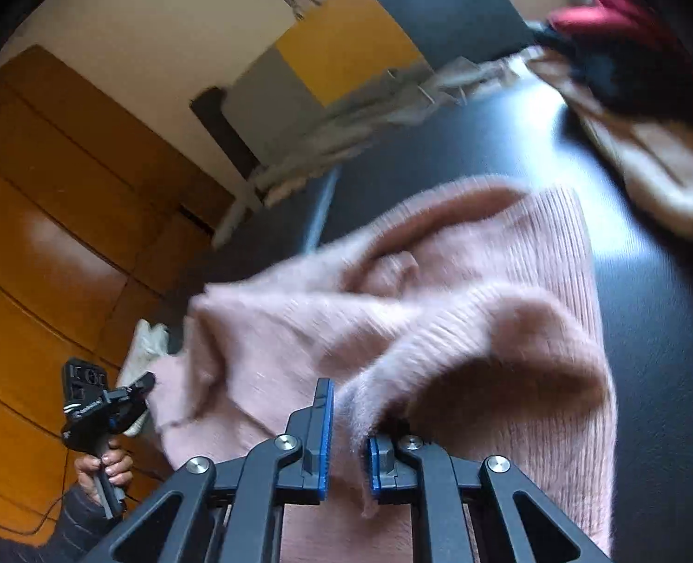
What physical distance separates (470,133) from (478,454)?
27.4cm

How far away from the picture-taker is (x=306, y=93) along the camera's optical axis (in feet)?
2.423

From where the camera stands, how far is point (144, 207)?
984 mm

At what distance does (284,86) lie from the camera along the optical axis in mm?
744

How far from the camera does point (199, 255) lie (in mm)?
1160

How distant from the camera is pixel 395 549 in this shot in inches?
3.34

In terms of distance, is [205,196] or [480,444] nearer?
[480,444]

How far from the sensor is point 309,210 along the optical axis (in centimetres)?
36.6

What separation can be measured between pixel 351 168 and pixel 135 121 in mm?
1367

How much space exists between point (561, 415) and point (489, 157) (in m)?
0.203

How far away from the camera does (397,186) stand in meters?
0.268

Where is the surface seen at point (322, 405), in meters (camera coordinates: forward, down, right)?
(0.085, 0.039, -0.007)

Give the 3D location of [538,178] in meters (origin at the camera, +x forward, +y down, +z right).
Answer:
(0.162, -0.077, 0.137)

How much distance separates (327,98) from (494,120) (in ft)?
2.171

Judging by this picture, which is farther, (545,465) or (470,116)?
(470,116)

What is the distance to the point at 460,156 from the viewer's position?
230 mm

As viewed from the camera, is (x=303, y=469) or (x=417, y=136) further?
(x=417, y=136)
